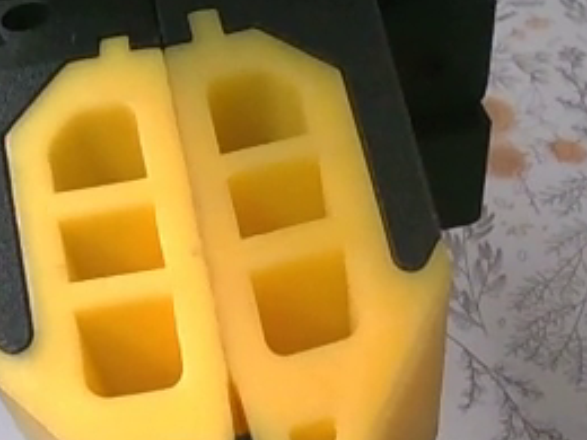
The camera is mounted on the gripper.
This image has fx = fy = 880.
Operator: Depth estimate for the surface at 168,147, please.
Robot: 10.1 cm
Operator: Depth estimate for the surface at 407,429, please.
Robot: 9.4 cm
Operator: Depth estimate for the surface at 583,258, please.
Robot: 45.6 cm
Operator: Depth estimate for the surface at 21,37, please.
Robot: 11.4 cm
